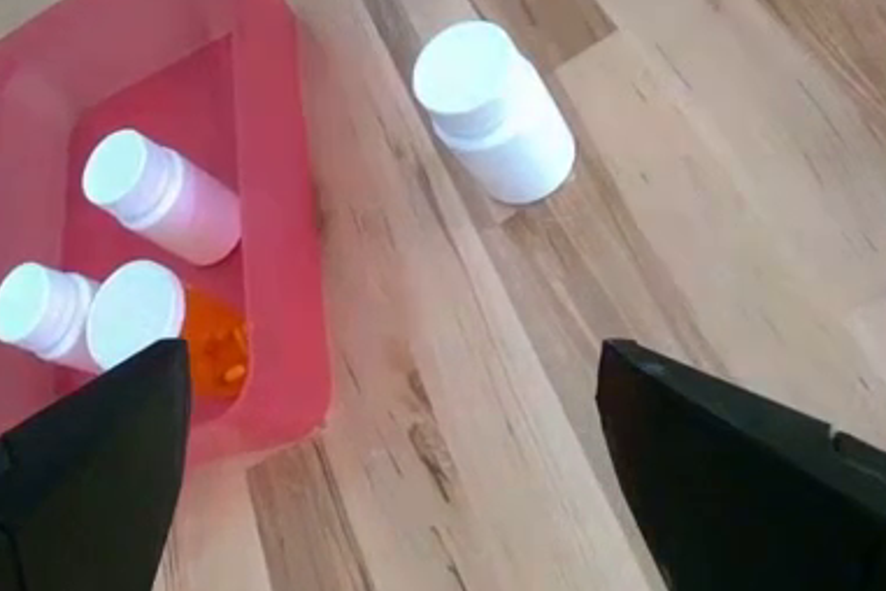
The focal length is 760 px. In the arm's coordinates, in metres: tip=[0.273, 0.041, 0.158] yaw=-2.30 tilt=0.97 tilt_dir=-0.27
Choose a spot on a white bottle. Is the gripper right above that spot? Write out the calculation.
White bottle: pixel (484, 96)
Where the gripper would land: (665, 505)
Gap right in the image ≈ -0.017 m
Gap up in the image ≈ 0.117 m
Image right, in the arm's axes = (cos(yaw), sin(yaw)) = (cos(-2.30), sin(-2.30)) = (-0.666, -0.746)
Image up, in the arm's axes = (-sin(yaw), cos(yaw)) = (0.746, -0.666)
Move = gap right × image right + gap up × image up = -0.017 × (-0.666, -0.746) + 0.117 × (0.746, -0.666) = (0.099, -0.065) m
New position = tip + move = (0.273, 0.041) + (0.099, -0.065) = (0.372, -0.024) m
Distance to move = √(0.099² + (-0.065)²) = 0.118 m
Lined up (within 0.02 m)? 0.118 ≥ 0.02, so no
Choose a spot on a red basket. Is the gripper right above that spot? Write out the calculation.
Red basket: pixel (159, 54)
Where the gripper would land: (665, 505)
Gap right in the image ≈ -0.224 m
Gap up in the image ≈ 0.264 m
Image right, in the arm's axes = (cos(yaw), sin(yaw)) = (cos(-2.30), sin(-2.30)) = (-0.666, -0.746)
Image up, in the arm's axes = (-sin(yaw), cos(yaw)) = (0.746, -0.666)
Move = gap right × image right + gap up × image up = -0.224 × (-0.666, -0.746) + 0.264 × (0.746, -0.666) = (0.346, -0.009) m
New position = tip + move = (0.273, 0.041) + (0.346, -0.009) = (0.619, 0.032) m
Distance to move = √(0.346² + (-0.009)²) = 0.346 m
Lined up (within 0.02 m)? 0.346 ≥ 0.02, so no
